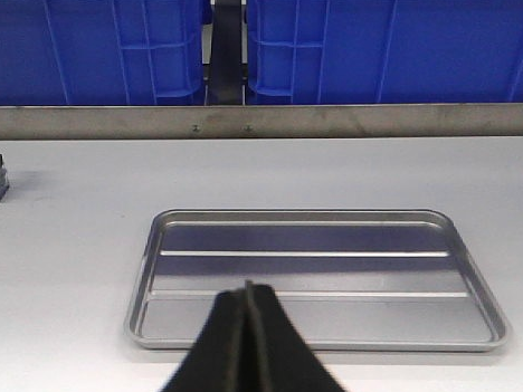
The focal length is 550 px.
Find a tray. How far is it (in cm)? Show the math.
Position in the image: (364, 280)
Endpoints: (138, 280), (483, 280)
Size in the image = 483 − 138 = 345 px
True size ≈ 23.9 cm
Distance from the camera = focal length × true size ÷ size in the image = 550 × 23.9 ÷ 345 = 38.1 cm
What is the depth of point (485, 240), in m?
0.434
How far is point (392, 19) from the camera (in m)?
0.532
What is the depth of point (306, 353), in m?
0.087
